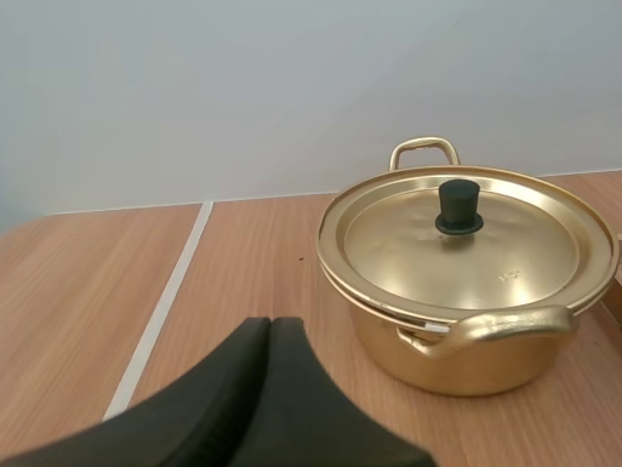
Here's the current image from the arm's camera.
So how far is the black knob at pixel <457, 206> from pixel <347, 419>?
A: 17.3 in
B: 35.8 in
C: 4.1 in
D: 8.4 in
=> D
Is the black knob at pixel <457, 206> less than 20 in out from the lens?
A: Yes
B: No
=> A
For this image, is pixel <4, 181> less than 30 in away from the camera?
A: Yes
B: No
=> A
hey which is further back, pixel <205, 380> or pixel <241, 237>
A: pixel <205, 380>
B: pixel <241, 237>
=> B
